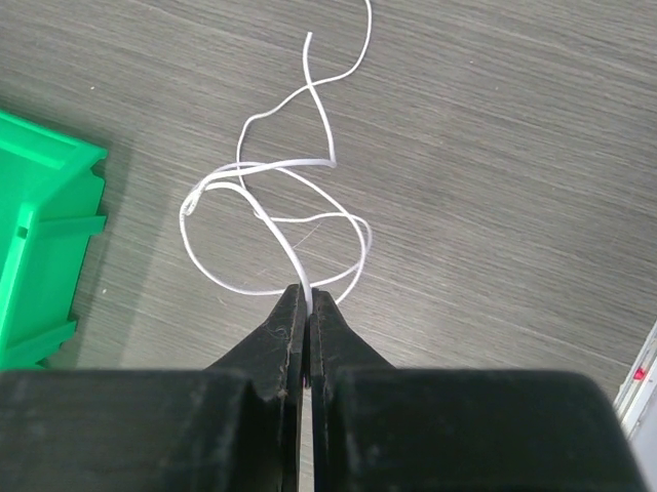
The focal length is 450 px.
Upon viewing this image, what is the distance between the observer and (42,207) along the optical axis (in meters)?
0.257

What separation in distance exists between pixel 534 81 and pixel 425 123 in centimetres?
7.2

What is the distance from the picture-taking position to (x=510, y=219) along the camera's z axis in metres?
0.298

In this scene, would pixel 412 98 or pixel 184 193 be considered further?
pixel 184 193

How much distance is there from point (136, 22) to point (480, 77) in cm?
24.1

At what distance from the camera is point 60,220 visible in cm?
28.1

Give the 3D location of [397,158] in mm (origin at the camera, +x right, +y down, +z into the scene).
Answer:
(46, -59, 301)

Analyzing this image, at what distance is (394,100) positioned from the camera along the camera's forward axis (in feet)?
0.972

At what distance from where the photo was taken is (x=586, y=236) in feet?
0.962

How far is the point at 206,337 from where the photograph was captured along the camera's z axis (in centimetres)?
33.6

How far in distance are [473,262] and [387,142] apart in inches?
3.95

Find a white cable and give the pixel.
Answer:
(286, 245)

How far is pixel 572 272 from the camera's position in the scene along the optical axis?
29.7 cm

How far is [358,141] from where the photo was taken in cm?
30.3

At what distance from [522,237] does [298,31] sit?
204 mm

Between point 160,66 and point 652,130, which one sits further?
point 160,66

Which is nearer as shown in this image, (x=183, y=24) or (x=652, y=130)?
(x=652, y=130)

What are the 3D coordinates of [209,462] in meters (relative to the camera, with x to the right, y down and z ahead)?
(-0.009, 0.016, 0.031)
